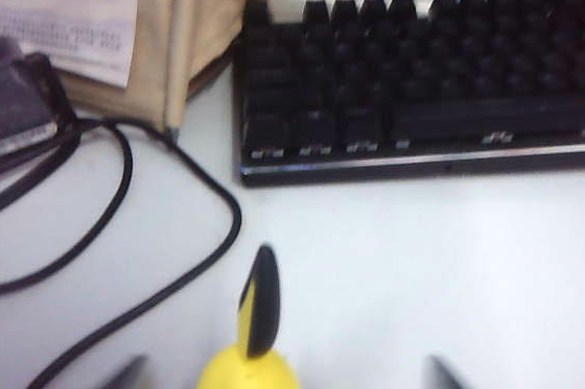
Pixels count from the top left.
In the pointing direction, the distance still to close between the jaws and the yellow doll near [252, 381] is 1.4 centimeters.
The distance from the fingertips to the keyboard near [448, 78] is 19.6 centimeters.
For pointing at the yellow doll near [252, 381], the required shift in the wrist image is down.
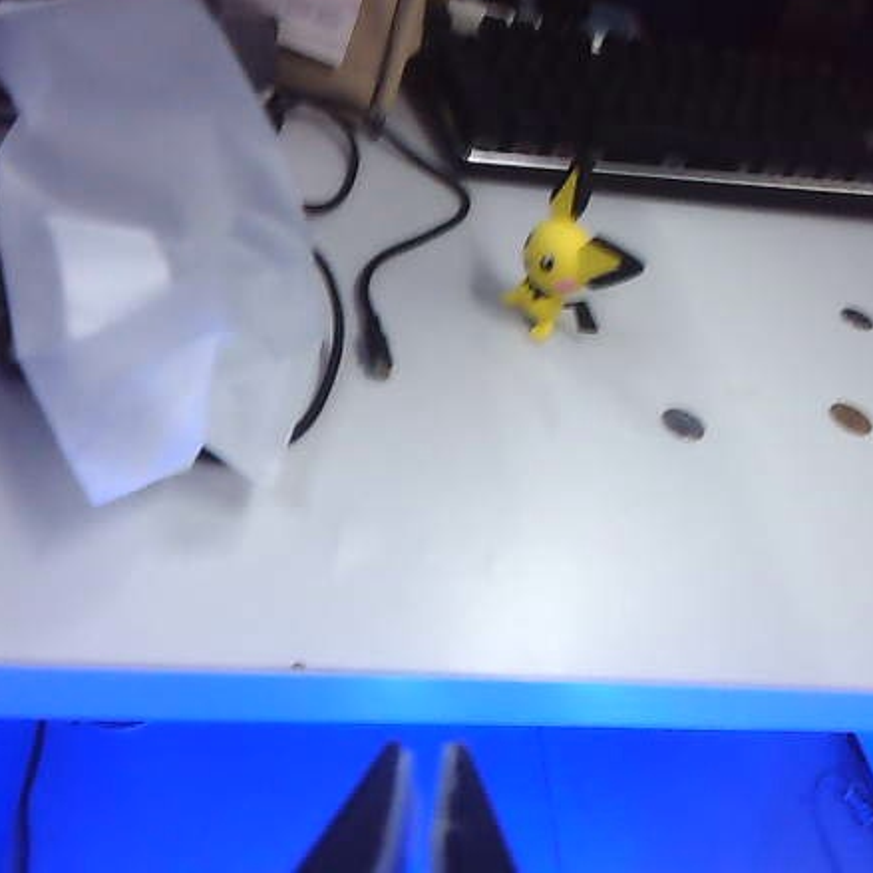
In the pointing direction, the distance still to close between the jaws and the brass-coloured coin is 30.4 centimeters.
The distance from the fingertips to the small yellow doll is 29.6 centimeters.
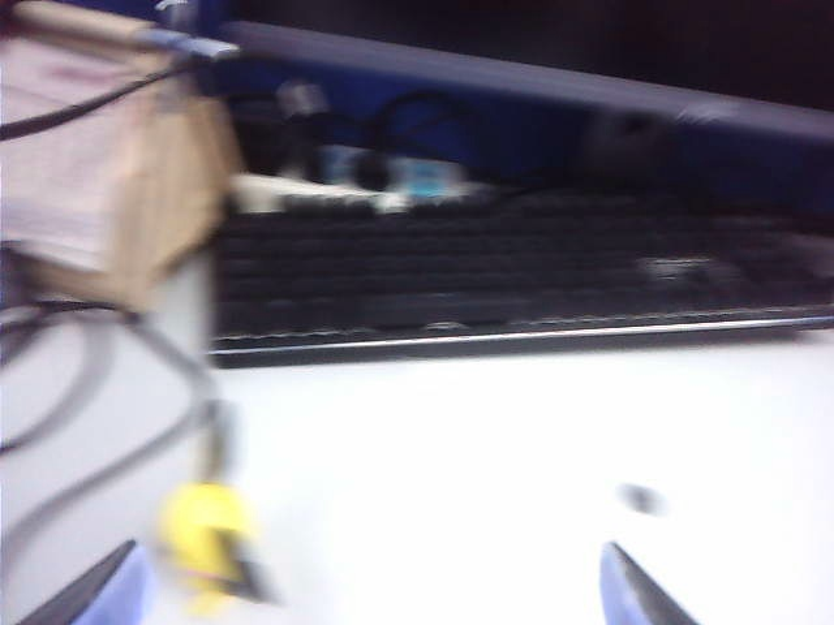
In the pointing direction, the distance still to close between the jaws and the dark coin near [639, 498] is 15.1 centimeters.
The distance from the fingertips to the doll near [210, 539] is 12.9 centimeters.
